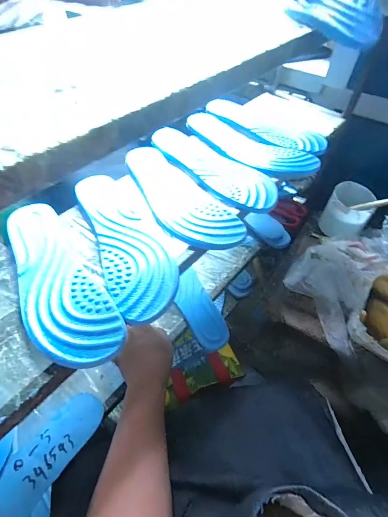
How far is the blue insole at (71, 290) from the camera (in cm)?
32.9
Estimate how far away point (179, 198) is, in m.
0.420
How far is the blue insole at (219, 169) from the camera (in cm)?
47.1
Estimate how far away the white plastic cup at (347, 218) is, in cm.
61.4
